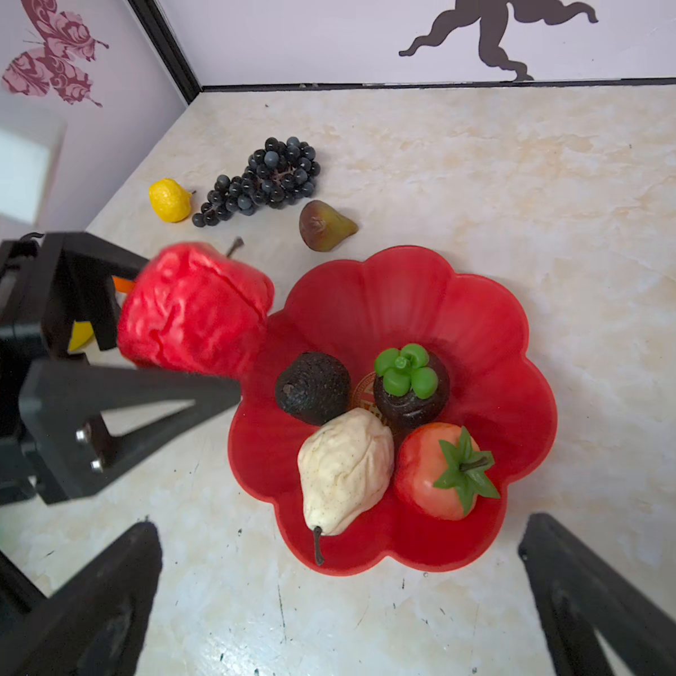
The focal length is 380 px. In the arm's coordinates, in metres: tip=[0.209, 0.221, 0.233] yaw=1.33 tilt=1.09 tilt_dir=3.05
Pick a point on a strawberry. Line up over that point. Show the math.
Strawberry: pixel (441, 475)
Where the gripper would land: (431, 586)
Gap right in the image: about 0.020 m
Gap up in the image: about 0.053 m
Image right, in the arm's axes = (cos(yaw), sin(yaw)) = (cos(1.33), sin(1.33)) = (0.238, 0.971)
Image up, in the arm's axes = (-sin(yaw), cos(yaw)) = (-0.971, 0.238)
Move = gap right * image right + gap up * image up = 0.020 * (0.238, 0.971) + 0.053 * (-0.971, 0.238) = (-0.047, 0.032) m
Target = tip + move = (0.209, 0.221) + (-0.047, 0.032) = (0.162, 0.253) m
Distance to move = sqrt((-0.047)^2 + 0.032^2) = 0.057 m
Lined up to begin with (within 0.02 m)? 0.057 >= 0.02, so no
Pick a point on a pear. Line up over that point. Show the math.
Pear: pixel (345, 468)
Where the gripper would land: (431, 586)
Gap right in the image: about -0.044 m
Gap up in the image: about 0.060 m
Image right, in the arm's axes = (cos(yaw), sin(yaw)) = (cos(1.33), sin(1.33)) = (0.238, 0.971)
Image up, in the arm's axes = (-sin(yaw), cos(yaw)) = (-0.971, 0.238)
Move = gap right * image right + gap up * image up = -0.044 * (0.238, 0.971) + 0.060 * (-0.971, 0.238) = (-0.069, -0.028) m
Target = tip + move = (0.209, 0.221) + (-0.069, -0.028) = (0.140, 0.193) m
Distance to move = sqrt((-0.069)^2 + (-0.028)^2) = 0.074 m
Lined up to begin with (within 0.02 m)? 0.074 >= 0.02, so no
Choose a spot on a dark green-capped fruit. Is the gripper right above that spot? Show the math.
Dark green-capped fruit: pixel (410, 383)
Where the gripper would land: (431, 586)
Gap right in the image: about 0.005 m, ignoring height (the point only appears left of the landing spot because of the viewpoint)
Gap up in the image: about 0.119 m
Image right, in the arm's axes = (cos(yaw), sin(yaw)) = (cos(1.33), sin(1.33)) = (0.238, 0.971)
Image up, in the arm's axes = (-sin(yaw), cos(yaw)) = (-0.971, 0.238)
Move = gap right * image right + gap up * image up = 0.005 * (0.238, 0.971) + 0.119 * (-0.971, 0.238) = (-0.114, 0.033) m
Target = tip + move = (0.209, 0.221) + (-0.114, 0.033) = (0.095, 0.254) m
Distance to move = sqrt((-0.114)^2 + 0.033^2) = 0.119 m
Lined up (within 0.02 m)? 0.119 >= 0.02, so no
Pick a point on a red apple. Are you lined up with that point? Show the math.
Red apple: pixel (195, 303)
Where the gripper would land: (431, 586)
Gap right in the image: about -0.072 m
Gap up in the image: about 0.091 m
Image right, in the arm's axes = (cos(yaw), sin(yaw)) = (cos(1.33), sin(1.33)) = (0.238, 0.971)
Image up, in the arm's axes = (-sin(yaw), cos(yaw)) = (-0.971, 0.238)
Move = gap right * image right + gap up * image up = -0.072 * (0.238, 0.971) + 0.091 * (-0.971, 0.238) = (-0.105, -0.048) m
Target = tip + move = (0.209, 0.221) + (-0.105, -0.048) = (0.104, 0.173) m
Distance to move = sqrt((-0.105)^2 + (-0.048)^2) = 0.115 m
Lined up (within 0.02 m)? 0.115 >= 0.02, so no
